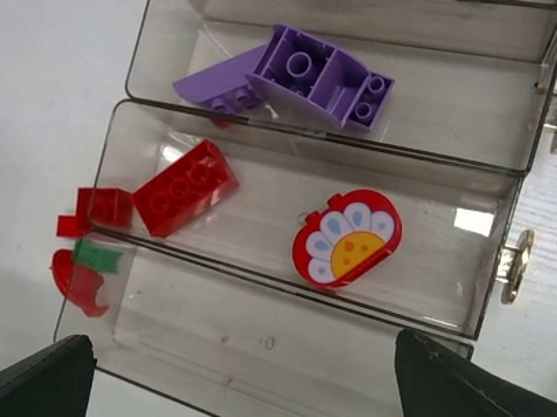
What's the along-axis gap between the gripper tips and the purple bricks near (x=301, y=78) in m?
0.181m

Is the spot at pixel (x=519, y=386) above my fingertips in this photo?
no

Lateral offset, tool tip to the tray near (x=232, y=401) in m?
0.013m to the left

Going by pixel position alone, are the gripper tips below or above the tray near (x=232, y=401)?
above

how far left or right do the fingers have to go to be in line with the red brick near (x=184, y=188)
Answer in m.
0.044m to the left

